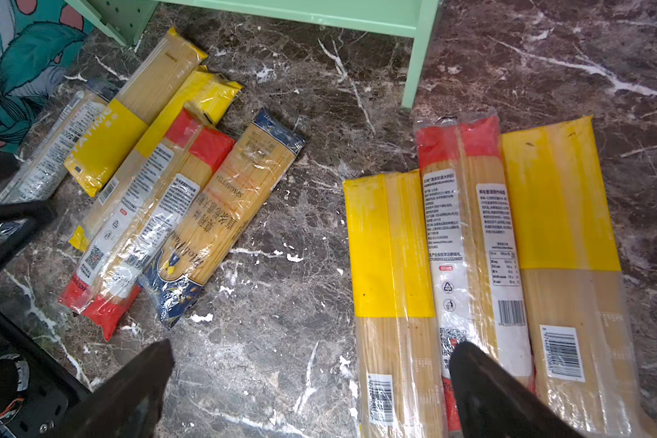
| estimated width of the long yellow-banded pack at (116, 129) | 6.8 centimeters |
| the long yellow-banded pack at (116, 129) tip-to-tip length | 25.9 centimeters |
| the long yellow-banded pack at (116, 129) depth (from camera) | 42.4 centimeters |
